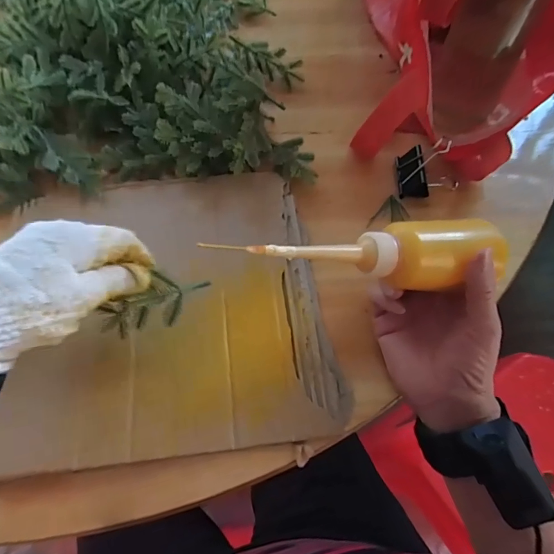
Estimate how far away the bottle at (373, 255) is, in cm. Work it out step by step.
Edges: (197, 245), (507, 245)
Actual size: about 19.4 cm
Size in the image = 507 - 197 = 310 px
Focal length: about 410 px
Depth = focal length * actual size / size in the image = 410 * 19.4 / 310 = 25.7 cm
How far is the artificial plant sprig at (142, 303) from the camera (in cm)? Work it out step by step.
Edges: (122, 338), (206, 281)
Actual size: about 7.5 cm
Size in the image = sqrt((206 - 122)^2 + (338 - 281)^2) = 102 px
Depth = focal length * actual size / size in the image = 410 * 7.5 / 102 = 30.1 cm
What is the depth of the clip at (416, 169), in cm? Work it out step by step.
Edges: (396, 182), (458, 182)
Actual size: about 6.1 cm
Size in the image = 458 - 396 = 62 px
Depth = focal length * actual size / size in the image = 410 * 6.1 / 62 = 40.3 cm
